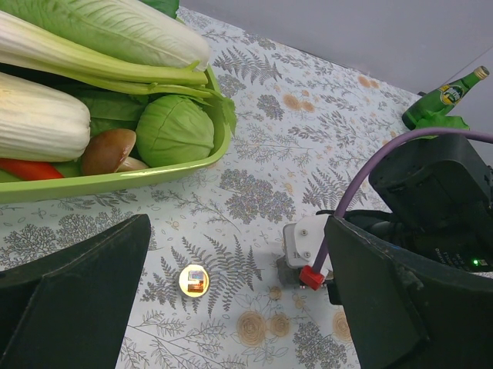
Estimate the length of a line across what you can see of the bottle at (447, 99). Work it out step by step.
Real size: about 5.5 cm
Opposite edges: (441, 87), (452, 108)
Apparent size = sqrt((452 - 441)^2 + (108 - 87)^2) = 24 px
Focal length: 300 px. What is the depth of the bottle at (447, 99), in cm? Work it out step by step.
Depth = focal length * real size / apparent size = 300 * 5.5 / 24 = 68.8 cm
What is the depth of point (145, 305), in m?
0.33
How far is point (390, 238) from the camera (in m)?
0.28
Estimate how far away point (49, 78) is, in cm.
30.6
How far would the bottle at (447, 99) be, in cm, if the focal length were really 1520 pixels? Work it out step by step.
Depth = focal length * real size / apparent size = 1520 * 5.5 / 24 = 348.3 cm
